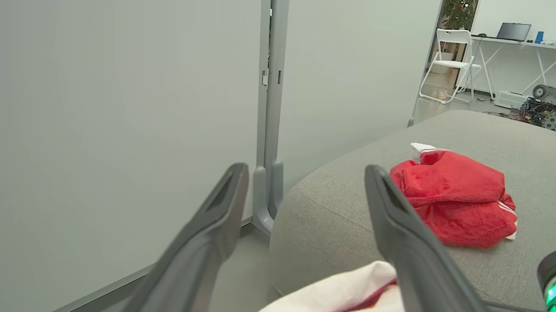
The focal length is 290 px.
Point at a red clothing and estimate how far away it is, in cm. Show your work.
Pixel: (453, 188)
Edge pixels: (427, 149), (497, 243)
Apparent span = sqrt((497 - 427)^2 + (243 - 149)^2) = 117 px
Real span ≈ 16.9 cm
Distance = focal length * real span / apparent span = 290 * 16.9 / 117 = 41.9 cm
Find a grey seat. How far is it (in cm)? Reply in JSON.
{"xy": [322, 240], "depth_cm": 48.9}
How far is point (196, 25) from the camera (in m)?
0.555
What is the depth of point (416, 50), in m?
1.308
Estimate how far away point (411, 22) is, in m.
1.182
